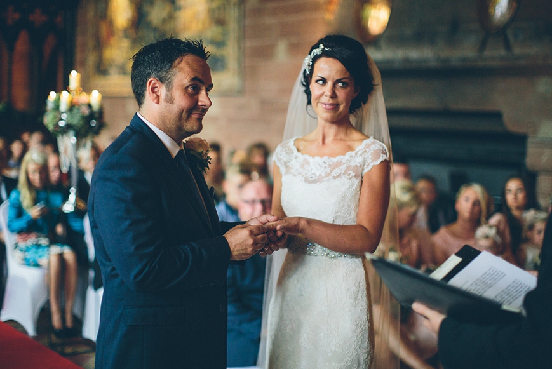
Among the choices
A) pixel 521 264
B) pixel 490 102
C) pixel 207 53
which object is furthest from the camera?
pixel 490 102

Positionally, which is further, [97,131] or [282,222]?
[97,131]

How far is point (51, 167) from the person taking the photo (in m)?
4.71

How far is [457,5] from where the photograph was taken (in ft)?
17.1

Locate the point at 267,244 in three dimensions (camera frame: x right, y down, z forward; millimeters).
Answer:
(-36, 243, 2024)

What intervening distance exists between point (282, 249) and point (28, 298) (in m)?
2.64

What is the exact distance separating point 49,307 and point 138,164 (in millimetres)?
2998

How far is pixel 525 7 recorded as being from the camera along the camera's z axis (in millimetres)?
4792

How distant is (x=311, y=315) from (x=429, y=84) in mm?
4135

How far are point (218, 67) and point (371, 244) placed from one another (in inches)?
233

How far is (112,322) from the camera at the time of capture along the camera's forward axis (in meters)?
1.74

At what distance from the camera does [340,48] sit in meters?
2.16

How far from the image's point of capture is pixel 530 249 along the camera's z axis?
3.91 m

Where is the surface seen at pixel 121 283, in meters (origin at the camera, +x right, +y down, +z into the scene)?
(-0.53, 0.34, 1.72)

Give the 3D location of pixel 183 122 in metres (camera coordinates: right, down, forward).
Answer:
(-0.34, -0.22, 1.83)

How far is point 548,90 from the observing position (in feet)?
15.9

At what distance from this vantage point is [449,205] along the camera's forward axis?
5.61 metres

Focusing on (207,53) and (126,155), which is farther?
(207,53)

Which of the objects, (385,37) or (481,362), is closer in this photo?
(481,362)

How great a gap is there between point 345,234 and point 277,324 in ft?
1.77

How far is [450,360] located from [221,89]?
6.49m

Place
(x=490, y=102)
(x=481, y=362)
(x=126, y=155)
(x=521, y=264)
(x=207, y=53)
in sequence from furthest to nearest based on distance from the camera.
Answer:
(x=490, y=102) → (x=521, y=264) → (x=207, y=53) → (x=126, y=155) → (x=481, y=362)

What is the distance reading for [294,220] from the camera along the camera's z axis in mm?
2043
